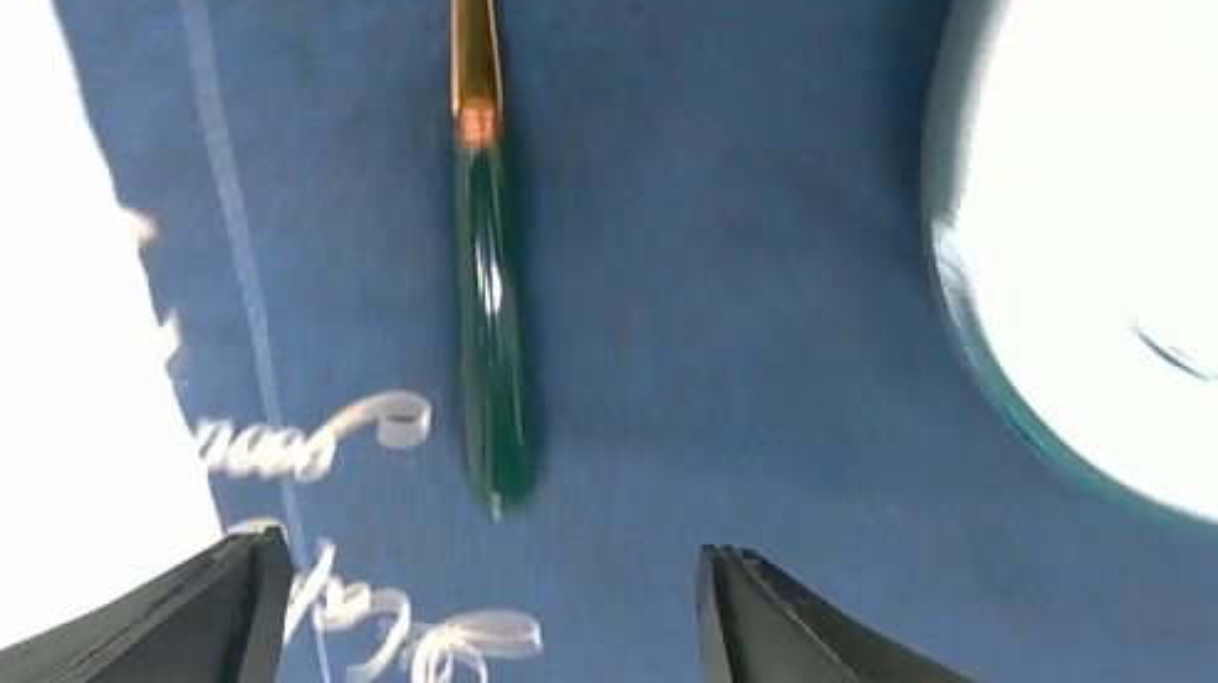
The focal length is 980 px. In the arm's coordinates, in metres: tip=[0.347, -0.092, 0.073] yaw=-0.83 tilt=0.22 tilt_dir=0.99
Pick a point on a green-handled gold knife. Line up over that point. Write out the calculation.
Green-handled gold knife: at (501, 451)
Spot straight below the gripper: (511, 367)
Offset right in the image ≈ -0.003 m
Offset up in the image ≈ -0.021 m
Image right, in the arm's axes = (cos(yaw), sin(yaw)) = (cos(-0.83), sin(-0.83)) = (0.675, -0.738)
Image up, in the arm's axes = (-sin(yaw), cos(yaw)) = (0.738, 0.675)
Move = offset right · image right + offset up · image up = -0.003 · (0.675, -0.738) + (-0.021) · (0.738, 0.675) = (-0.018, -0.012) m
Target = tip + move = (0.347, -0.092) + (-0.018, -0.012) = (0.329, -0.104) m
Length of the move = √((-0.018)² + (-0.012)²) = 0.022 m
Lined up to begin with (within 0.02 m)? 0.022 ≥ 0.02, so no
